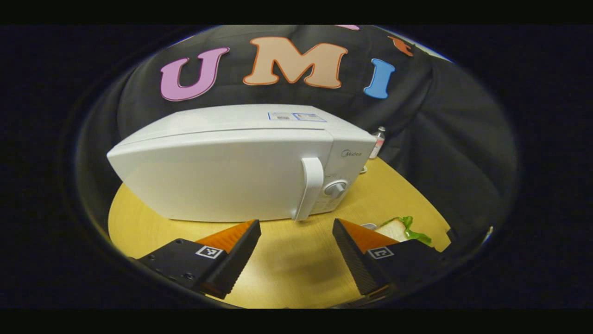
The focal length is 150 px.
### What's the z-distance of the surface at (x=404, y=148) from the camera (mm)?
680 millimetres.

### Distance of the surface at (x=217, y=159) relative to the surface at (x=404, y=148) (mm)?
895 millimetres.

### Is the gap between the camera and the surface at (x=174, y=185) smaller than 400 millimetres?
Yes.

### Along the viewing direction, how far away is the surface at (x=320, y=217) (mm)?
340 millimetres.

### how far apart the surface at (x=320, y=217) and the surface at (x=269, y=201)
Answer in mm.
161 millimetres.

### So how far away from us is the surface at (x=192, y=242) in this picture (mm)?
70 millimetres.

